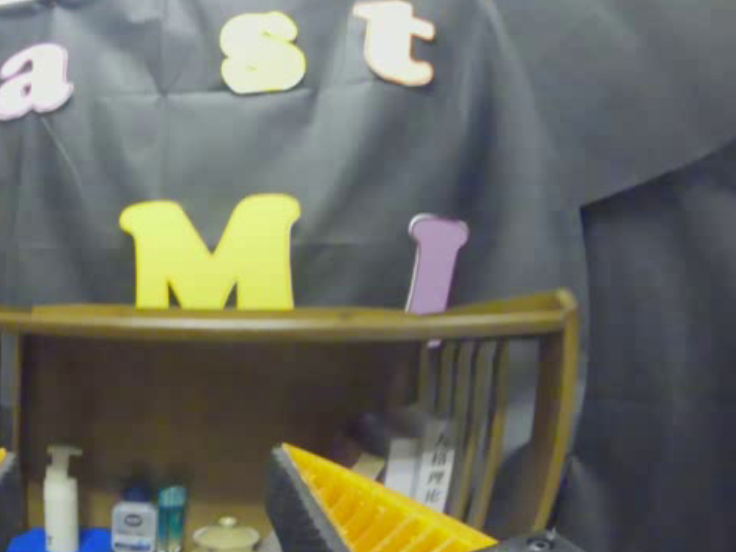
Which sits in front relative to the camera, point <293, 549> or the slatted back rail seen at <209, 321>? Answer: Point <293, 549> is closer.
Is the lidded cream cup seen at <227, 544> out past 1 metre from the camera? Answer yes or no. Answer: no
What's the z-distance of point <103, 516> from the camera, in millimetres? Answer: Estimated at 549 millimetres.
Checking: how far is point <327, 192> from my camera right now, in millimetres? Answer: The depth is 948 millimetres.
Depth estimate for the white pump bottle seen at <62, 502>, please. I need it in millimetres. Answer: Approximately 470 millimetres.
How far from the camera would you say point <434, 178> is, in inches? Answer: Estimated at 39.5 inches.
